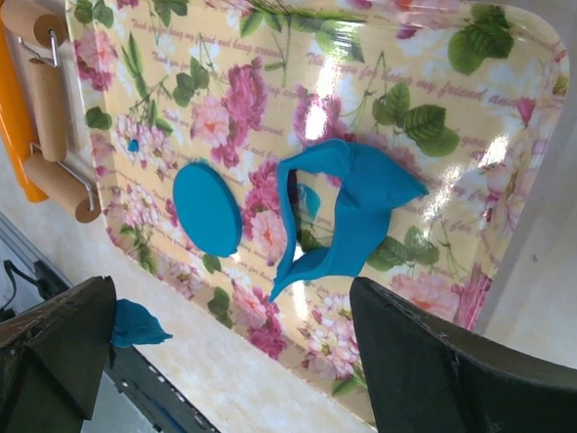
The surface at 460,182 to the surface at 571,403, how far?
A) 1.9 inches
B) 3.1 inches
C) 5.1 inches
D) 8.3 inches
C
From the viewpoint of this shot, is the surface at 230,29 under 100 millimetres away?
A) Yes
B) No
B
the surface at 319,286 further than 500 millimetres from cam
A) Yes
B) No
B
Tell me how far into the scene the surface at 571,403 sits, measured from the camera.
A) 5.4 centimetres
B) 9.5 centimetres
A
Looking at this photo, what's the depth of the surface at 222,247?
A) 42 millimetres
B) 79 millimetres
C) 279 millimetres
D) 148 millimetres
C
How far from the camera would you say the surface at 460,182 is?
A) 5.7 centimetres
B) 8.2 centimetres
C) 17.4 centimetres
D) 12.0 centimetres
C
